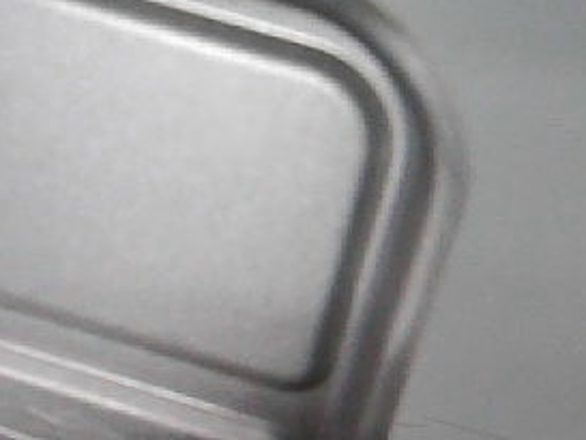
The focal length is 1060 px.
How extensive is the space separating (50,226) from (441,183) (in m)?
0.041

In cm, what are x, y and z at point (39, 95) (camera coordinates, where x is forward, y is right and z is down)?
(10.8, -2.5, -1.2)

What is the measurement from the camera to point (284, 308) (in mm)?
111

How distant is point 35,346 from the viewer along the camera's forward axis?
4.59 inches

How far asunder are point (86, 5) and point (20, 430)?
4.7cm

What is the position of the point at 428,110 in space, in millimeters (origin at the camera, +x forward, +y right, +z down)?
(104, 13, -11)

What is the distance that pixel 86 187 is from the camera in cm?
11.1

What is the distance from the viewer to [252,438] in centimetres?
11.3

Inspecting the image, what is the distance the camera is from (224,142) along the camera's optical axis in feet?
0.351

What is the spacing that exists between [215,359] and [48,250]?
0.021 metres

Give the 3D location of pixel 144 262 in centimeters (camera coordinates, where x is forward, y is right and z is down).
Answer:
(11.2, -1.6, 0.5)

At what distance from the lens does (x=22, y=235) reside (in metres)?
0.113

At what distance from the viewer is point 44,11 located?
106 millimetres

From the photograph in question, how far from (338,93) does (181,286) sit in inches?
1.04

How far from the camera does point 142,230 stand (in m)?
0.111

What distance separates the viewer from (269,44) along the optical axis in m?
0.104

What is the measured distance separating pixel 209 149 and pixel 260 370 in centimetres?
2.4
